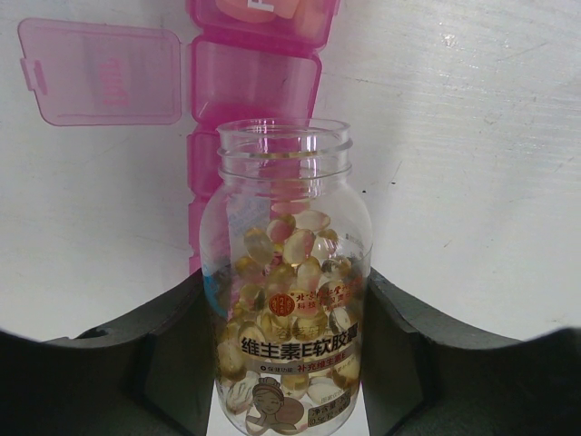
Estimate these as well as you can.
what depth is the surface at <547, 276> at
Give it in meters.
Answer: 0.189 m
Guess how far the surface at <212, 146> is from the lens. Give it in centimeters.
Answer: 12.3 cm
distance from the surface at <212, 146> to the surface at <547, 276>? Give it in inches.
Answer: 7.3 in
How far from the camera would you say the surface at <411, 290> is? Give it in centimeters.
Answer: 19.8 cm
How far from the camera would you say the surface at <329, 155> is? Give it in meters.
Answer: 0.085 m
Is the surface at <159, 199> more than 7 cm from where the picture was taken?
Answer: yes
